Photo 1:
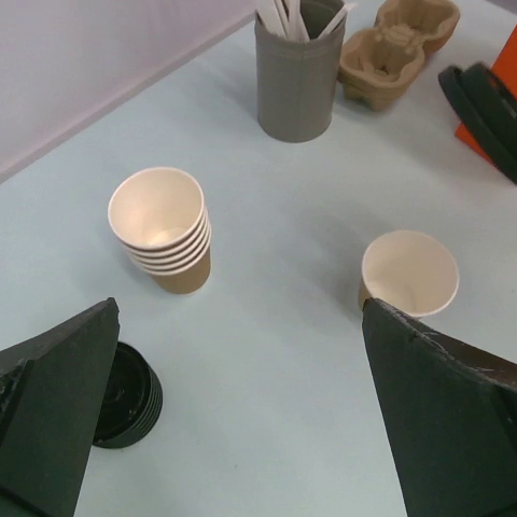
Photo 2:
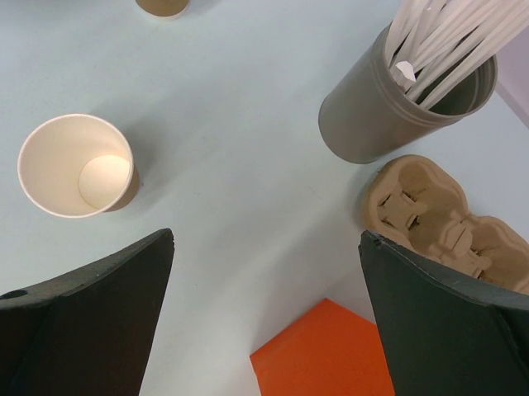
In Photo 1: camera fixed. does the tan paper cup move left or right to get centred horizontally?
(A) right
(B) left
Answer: B
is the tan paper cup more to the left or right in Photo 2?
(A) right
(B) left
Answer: B
